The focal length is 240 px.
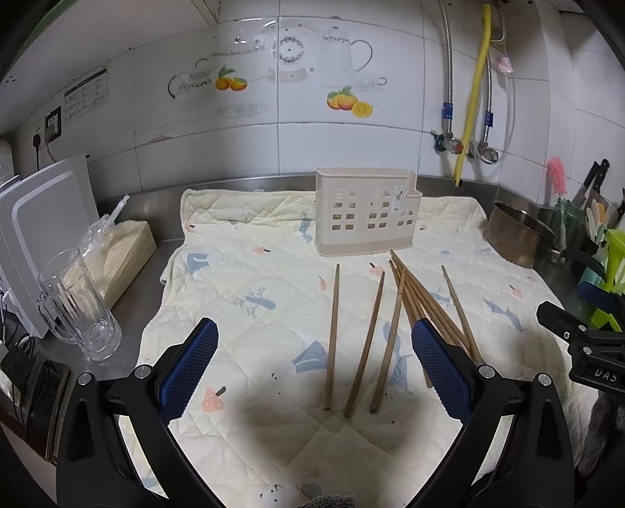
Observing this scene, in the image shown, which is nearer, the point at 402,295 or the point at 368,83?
the point at 402,295

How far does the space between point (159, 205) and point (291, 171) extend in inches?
11.92

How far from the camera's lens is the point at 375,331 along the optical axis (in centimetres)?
27.5

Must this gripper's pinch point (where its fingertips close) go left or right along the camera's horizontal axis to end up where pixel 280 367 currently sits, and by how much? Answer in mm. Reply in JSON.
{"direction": "left", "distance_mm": 36}

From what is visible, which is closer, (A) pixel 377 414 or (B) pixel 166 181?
(A) pixel 377 414

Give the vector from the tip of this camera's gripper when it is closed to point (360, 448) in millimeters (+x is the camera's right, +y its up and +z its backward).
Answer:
(39, -133, -23)

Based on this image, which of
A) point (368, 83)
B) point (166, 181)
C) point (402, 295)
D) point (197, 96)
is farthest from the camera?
point (166, 181)

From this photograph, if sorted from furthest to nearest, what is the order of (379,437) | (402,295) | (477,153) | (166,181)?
1. (477,153)
2. (166,181)
3. (402,295)
4. (379,437)

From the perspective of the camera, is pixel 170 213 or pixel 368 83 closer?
pixel 368 83

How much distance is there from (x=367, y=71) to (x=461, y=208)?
411 mm

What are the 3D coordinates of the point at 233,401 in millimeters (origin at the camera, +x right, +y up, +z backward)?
(-78, -144, -190)

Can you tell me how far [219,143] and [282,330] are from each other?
1.267 ft

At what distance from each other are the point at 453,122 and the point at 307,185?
409 mm

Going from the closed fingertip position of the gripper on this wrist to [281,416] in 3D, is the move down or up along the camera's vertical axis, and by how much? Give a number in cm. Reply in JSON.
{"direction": "down", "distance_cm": 11.5}

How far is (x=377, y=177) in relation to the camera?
35.5 cm

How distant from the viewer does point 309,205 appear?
48.5 cm

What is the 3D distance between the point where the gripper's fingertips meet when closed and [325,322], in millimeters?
167

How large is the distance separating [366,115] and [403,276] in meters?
0.343

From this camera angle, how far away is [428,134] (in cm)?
48.2

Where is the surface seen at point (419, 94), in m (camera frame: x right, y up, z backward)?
(0.241, 0.362, -0.428)

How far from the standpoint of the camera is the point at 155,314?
291 mm

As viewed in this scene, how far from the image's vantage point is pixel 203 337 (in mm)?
91

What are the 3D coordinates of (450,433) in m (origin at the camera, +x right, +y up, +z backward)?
(0.127, -0.169, -0.150)

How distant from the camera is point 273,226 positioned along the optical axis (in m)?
0.485

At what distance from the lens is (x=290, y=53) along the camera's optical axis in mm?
355

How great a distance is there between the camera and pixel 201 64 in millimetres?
331

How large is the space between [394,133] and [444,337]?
1.422 ft
